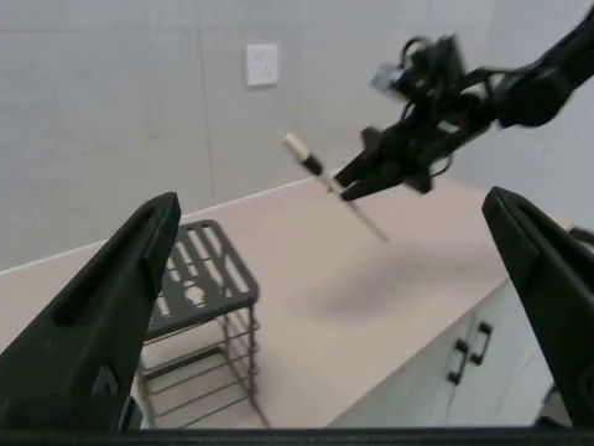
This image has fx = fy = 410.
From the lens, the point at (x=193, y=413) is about 0.47m away.
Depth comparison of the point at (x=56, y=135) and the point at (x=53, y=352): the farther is the point at (x=56, y=135).
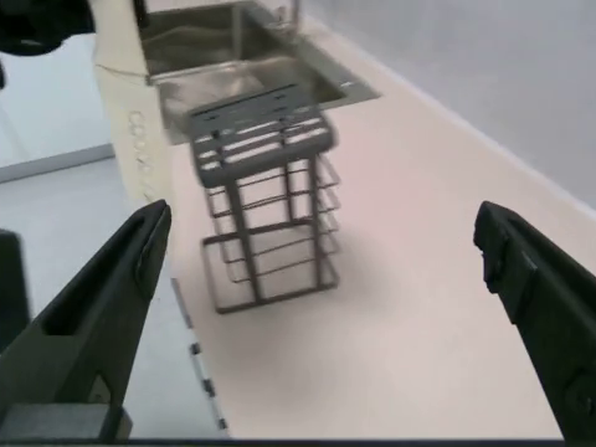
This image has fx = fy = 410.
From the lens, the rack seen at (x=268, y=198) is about 0.55m away.
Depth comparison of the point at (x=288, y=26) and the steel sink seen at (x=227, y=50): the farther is the steel sink seen at (x=227, y=50).
